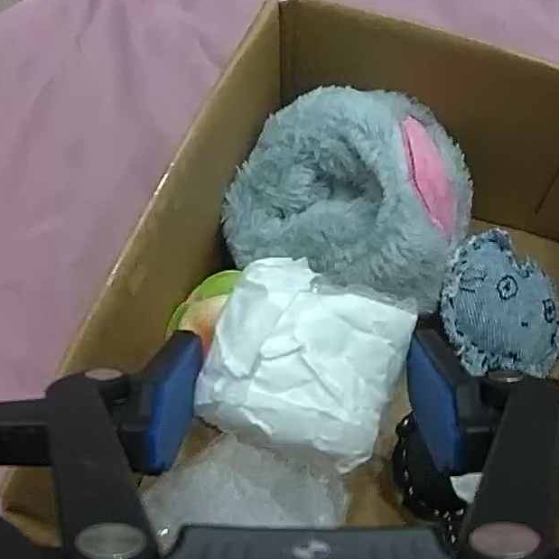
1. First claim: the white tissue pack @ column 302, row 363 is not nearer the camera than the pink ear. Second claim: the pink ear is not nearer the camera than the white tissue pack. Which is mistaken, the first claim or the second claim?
the first claim
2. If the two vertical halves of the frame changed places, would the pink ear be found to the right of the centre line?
no
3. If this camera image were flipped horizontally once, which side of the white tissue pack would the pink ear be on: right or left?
left
